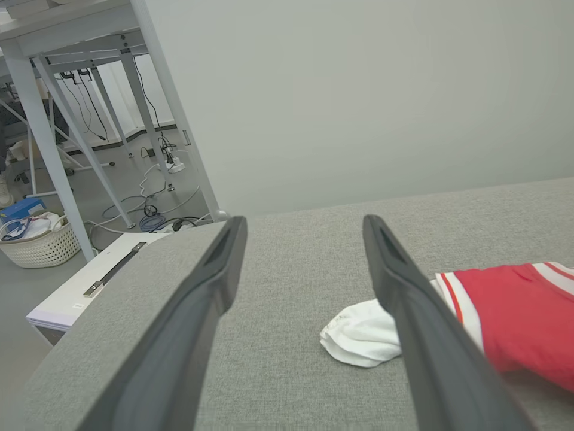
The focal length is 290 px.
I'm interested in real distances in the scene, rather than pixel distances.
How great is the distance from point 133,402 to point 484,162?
0.729m

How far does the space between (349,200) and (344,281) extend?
42.0cm

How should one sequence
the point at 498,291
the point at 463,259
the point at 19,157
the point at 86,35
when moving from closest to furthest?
the point at 498,291 → the point at 463,259 → the point at 86,35 → the point at 19,157

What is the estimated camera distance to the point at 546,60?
0.489m

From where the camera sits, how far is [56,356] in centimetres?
31.0

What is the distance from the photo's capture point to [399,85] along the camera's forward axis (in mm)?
541

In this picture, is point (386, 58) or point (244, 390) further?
point (386, 58)

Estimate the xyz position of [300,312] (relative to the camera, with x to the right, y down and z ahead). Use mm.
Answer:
(13, 89, 272)

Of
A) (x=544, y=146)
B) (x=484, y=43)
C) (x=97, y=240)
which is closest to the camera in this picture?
(x=484, y=43)

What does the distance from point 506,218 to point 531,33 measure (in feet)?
1.293

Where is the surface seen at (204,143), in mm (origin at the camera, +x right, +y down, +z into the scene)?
(-186, -163, 653)

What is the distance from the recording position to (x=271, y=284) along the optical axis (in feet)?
1.018

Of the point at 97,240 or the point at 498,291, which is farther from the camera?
the point at 97,240

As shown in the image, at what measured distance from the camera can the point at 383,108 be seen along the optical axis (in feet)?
1.859

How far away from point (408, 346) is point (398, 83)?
1.890ft

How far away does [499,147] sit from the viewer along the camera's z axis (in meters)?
0.586

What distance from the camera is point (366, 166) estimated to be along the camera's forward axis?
64.0 centimetres

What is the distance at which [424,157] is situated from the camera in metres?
0.614

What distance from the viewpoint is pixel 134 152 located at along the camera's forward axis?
8.240 feet

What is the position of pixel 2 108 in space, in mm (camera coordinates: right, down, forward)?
(-1866, -702, 1833)

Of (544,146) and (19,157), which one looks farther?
(19,157)

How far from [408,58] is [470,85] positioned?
132 millimetres

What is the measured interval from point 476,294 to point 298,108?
474 mm
